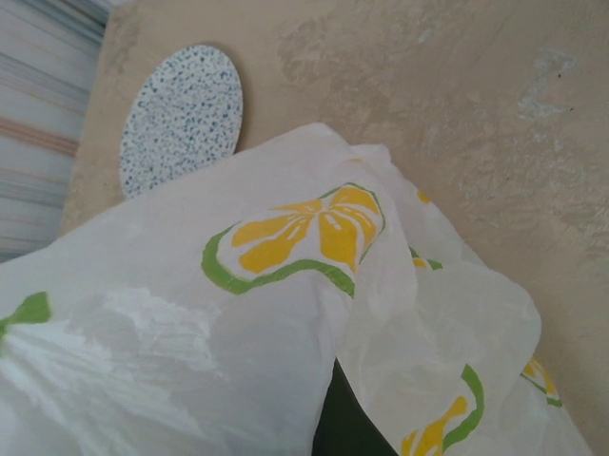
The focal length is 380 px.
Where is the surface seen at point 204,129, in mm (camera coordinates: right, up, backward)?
(-129, 127, -493)

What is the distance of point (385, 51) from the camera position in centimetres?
36.8

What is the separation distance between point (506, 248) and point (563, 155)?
0.079 metres

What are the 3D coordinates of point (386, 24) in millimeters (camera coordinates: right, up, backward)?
(85, 202, -373)

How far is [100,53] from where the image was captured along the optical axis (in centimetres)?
70.2

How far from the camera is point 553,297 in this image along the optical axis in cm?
26.5

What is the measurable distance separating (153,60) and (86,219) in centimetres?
28.9

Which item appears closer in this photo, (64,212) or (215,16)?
(215,16)

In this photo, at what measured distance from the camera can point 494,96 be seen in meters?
0.307

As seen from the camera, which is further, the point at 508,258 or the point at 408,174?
the point at 408,174

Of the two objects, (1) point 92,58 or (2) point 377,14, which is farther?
(1) point 92,58

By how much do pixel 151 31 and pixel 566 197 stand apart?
63.3 cm

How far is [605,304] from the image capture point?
0.817ft

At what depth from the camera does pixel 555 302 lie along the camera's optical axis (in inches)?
10.39

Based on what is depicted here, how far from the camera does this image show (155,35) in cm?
60.3

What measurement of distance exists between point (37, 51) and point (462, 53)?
729 mm

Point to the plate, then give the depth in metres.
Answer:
(181, 109), 0.527 metres

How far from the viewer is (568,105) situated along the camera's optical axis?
0.278 metres
